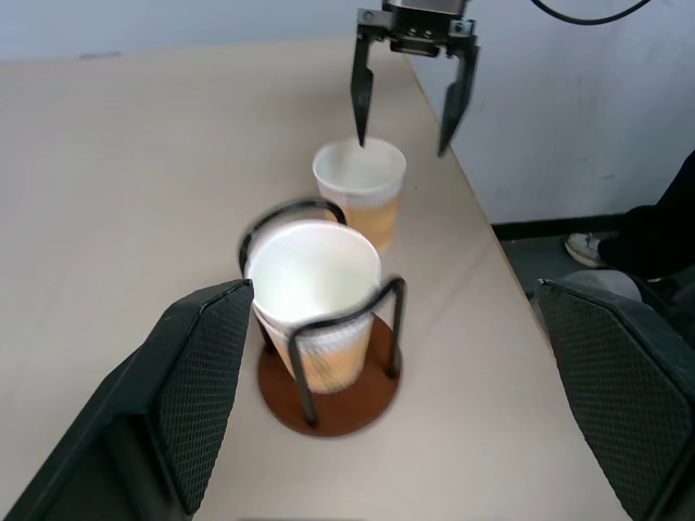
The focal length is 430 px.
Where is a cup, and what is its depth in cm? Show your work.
Position in the image: (361, 178)
Endpoints: (318, 183), (398, 197)
Size in the image = √((398 - 318)² + (197 - 183)²) = 81 px
True size ≈ 6.1 cm
Depth = focal length · true size / size in the image = 430 · 6.1 / 81 = 32.4 cm
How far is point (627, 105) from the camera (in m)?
0.95
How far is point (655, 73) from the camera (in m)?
0.89
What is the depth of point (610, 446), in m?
0.07
